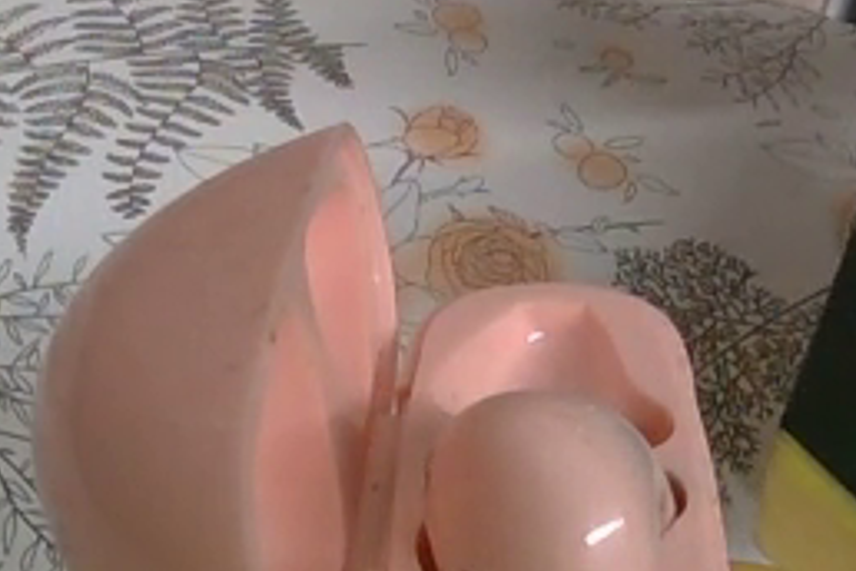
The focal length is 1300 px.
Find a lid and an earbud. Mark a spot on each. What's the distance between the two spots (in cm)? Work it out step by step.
Lid: pixel (223, 356), depth ≈ 6.5 cm
Earbud: pixel (549, 489), depth ≈ 6.4 cm
Gap in the image plane ≈ 1.8 cm
Depth gap = 6.5 - 6.4 = 0.1 cm
Straight-line distance = sqrt(gap in the image plane^2 + depth gap^2) = sqrt(1.8^2 + 0.1^2) = 1.8 cm
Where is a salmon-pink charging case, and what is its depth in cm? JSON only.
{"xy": [230, 429], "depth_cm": 6.2}
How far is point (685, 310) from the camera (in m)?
0.284
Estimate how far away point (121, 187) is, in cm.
27.4
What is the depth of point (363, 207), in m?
0.093
